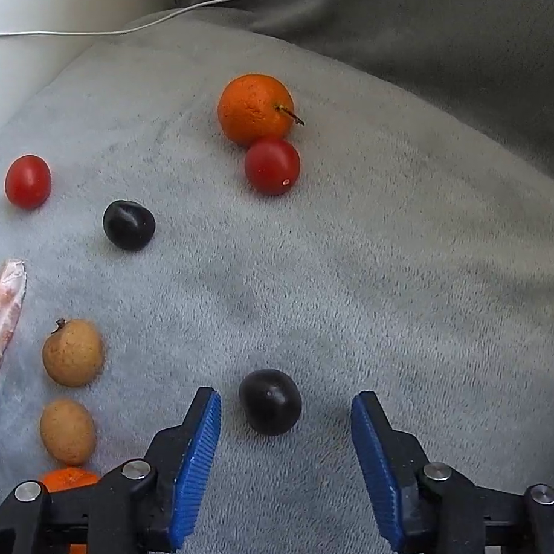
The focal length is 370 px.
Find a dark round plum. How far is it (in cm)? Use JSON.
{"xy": [271, 399], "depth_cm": 11.7}
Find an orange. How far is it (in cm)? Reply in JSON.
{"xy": [254, 107], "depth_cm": 14.7}
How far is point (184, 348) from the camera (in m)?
0.144
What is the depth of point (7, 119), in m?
0.220
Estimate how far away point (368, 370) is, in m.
0.131
